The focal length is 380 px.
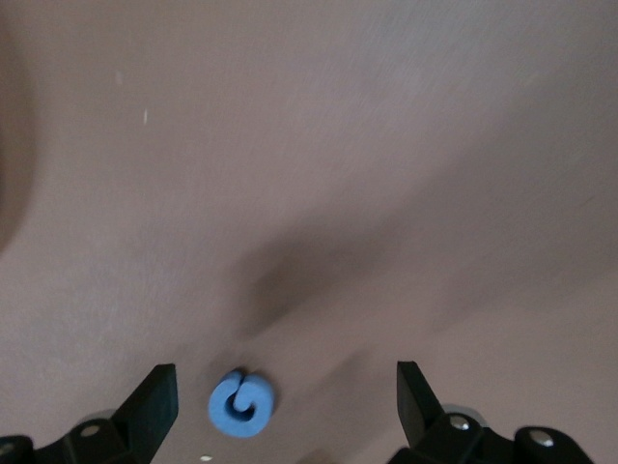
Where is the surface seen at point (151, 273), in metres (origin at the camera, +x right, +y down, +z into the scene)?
(-0.078, 0.019, 0.181)

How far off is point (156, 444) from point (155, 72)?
0.496 feet

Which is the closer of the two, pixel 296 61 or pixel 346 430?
pixel 296 61

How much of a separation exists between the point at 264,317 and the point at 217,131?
91mm

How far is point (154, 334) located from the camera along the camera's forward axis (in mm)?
186

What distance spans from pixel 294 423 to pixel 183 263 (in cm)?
10.0

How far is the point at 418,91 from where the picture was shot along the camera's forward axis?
0.549 feet

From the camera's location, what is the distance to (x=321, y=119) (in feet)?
0.557

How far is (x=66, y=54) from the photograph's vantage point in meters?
0.166

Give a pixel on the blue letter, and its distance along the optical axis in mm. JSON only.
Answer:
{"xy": [242, 402], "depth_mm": 183}

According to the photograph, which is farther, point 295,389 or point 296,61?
point 295,389

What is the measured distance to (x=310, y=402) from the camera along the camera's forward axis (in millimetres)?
191

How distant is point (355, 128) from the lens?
170mm

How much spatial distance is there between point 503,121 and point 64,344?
0.239m

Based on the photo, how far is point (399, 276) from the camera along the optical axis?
0.593ft

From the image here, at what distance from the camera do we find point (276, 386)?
19.0 centimetres

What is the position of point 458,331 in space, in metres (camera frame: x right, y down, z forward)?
(0.073, 0.048, 0.185)
